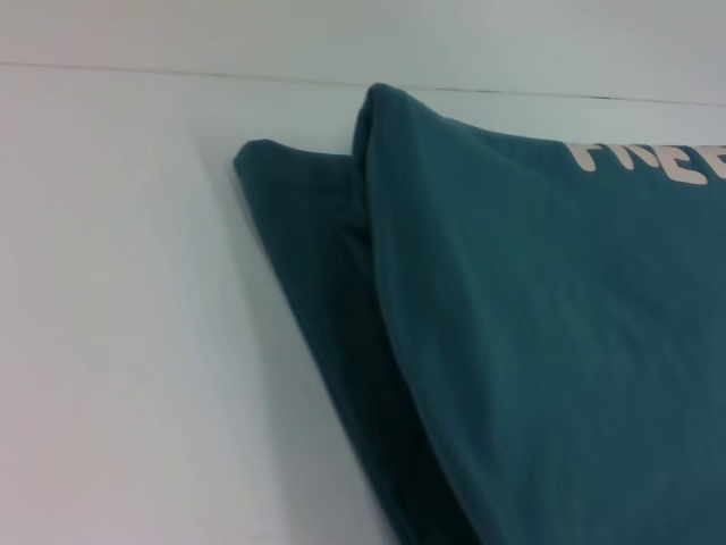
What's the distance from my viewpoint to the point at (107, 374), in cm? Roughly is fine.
Approximately 22 centimetres

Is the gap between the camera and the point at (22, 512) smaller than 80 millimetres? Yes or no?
No

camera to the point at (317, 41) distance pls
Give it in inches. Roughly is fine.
Approximately 16 inches

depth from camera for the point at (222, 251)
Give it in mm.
Approximately 271 millimetres

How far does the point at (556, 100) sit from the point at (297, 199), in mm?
Approximately 245 millimetres

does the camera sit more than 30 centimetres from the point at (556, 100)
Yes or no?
Yes

